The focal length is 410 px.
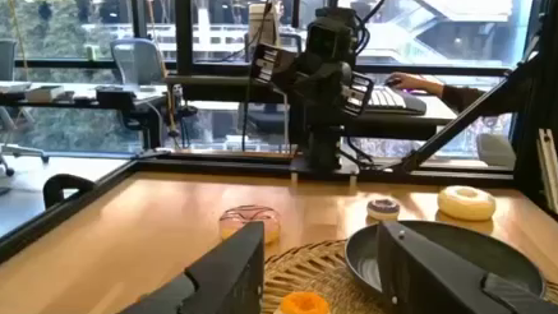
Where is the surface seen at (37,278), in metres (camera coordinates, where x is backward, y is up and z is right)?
(-0.450, -0.134, -0.264)

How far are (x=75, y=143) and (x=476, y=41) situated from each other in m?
3.450

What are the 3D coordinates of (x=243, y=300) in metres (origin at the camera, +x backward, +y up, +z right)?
(-0.073, -0.026, -0.006)

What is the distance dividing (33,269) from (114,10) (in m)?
3.277

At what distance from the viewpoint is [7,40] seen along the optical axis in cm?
343.0

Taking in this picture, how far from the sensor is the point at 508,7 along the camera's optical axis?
3.042m

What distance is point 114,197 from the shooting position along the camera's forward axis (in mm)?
689

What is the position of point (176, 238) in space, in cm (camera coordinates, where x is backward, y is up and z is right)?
(-54.8, -10.8, -13.5)

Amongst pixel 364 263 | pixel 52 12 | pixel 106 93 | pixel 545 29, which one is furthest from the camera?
pixel 52 12

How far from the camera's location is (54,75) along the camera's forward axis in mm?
3500

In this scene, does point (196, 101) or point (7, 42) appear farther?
point (7, 42)

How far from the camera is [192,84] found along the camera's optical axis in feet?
3.753

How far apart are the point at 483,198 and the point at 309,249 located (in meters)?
0.287

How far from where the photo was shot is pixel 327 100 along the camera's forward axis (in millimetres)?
585

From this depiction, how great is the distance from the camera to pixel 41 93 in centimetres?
220.2

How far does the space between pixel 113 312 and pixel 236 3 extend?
9.865ft

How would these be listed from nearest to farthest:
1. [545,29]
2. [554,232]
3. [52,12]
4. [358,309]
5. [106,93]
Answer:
[358,309] < [554,232] < [545,29] < [106,93] < [52,12]

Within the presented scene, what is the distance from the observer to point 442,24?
312.7 cm

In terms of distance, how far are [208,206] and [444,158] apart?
1.588 feet

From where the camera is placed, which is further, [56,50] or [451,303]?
[56,50]

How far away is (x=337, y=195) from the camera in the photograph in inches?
27.71

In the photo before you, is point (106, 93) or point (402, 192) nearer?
point (402, 192)

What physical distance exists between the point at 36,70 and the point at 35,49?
0.177 metres
